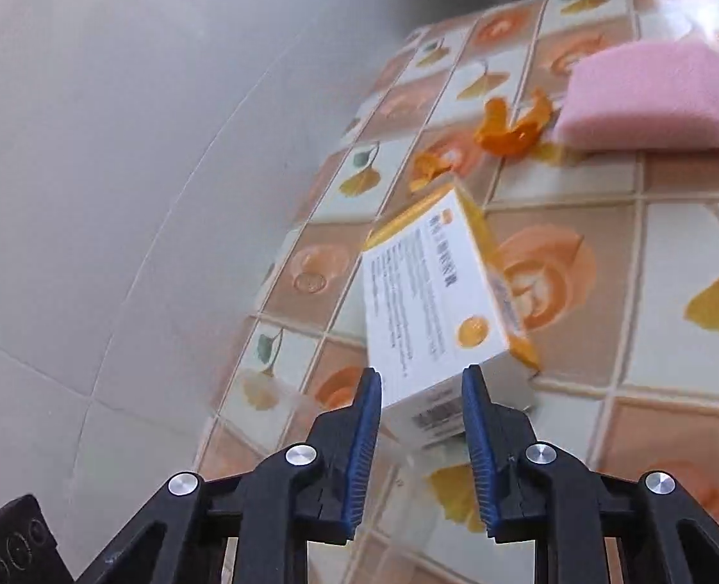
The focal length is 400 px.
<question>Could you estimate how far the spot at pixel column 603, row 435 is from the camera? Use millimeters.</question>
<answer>Around 96 mm</answer>
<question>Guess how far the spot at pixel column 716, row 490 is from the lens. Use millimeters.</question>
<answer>Around 62 mm</answer>
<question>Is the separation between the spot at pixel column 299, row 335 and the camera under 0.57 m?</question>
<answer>Yep</answer>
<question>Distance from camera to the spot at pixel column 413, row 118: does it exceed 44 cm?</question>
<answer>Nope</answer>
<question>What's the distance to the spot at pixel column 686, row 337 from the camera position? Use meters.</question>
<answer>Around 0.089 m</answer>
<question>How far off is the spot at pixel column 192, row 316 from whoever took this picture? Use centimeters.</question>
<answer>Around 38.4 cm</answer>
